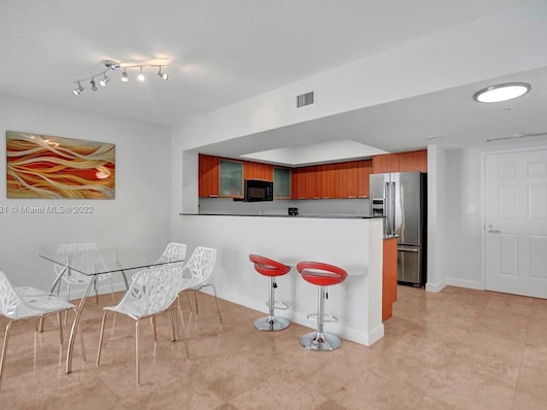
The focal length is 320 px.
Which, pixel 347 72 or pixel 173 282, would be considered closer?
pixel 173 282

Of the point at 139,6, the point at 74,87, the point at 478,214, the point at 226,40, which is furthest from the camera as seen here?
the point at 478,214

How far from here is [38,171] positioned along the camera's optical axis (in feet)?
13.4

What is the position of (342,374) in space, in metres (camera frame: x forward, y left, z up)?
(2.29, -0.51, -1.25)

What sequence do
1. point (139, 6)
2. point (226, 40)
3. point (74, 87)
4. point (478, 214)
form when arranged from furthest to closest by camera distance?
point (478, 214), point (74, 87), point (226, 40), point (139, 6)

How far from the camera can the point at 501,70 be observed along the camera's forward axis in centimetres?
212

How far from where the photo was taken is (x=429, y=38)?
2415 mm

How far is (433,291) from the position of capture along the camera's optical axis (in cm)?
451

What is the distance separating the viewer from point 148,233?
4998mm

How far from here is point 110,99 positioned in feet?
13.1

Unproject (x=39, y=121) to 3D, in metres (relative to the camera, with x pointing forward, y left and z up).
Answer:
(4.11, 2.89, 1.04)

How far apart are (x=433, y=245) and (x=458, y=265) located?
0.65m

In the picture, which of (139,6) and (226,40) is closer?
(139,6)

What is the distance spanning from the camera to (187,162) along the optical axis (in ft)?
16.8

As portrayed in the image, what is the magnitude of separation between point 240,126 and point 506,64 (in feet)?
9.19

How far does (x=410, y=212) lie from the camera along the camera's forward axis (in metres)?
4.86

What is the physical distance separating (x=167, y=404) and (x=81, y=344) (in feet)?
3.77

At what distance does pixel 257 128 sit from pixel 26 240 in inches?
123

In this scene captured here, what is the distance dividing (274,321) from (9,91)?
12.9 feet

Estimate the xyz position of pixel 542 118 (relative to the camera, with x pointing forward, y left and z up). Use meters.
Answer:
(3.10, -2.74, 0.88)

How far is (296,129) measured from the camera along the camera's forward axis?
3.65m

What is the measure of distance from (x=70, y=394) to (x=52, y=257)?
5.78ft

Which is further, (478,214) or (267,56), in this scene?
(478,214)
